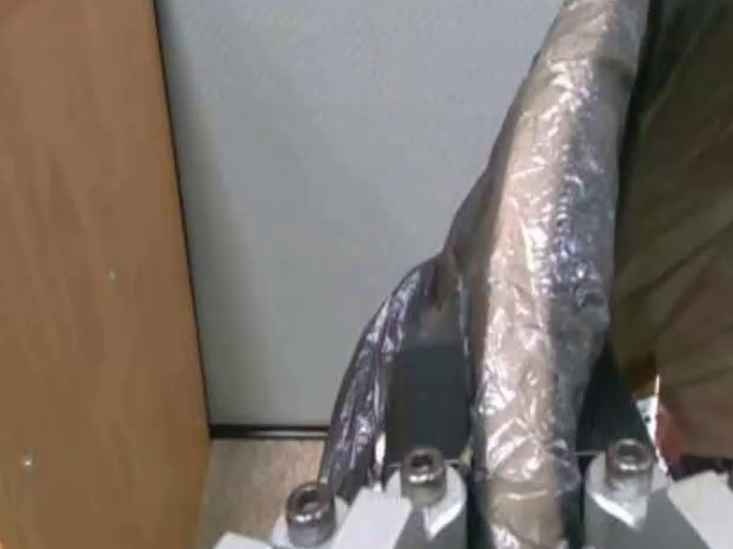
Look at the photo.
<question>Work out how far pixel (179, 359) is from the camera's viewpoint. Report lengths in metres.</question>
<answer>0.585 m</answer>
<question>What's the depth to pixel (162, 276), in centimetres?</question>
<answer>53.3 cm</answer>
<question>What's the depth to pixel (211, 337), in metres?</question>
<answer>0.659 m</answer>
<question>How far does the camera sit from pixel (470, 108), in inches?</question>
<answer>21.2 in</answer>
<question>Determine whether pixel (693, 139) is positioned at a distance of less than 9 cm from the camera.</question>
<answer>no</answer>
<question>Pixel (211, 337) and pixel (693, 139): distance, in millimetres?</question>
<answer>550 mm</answer>
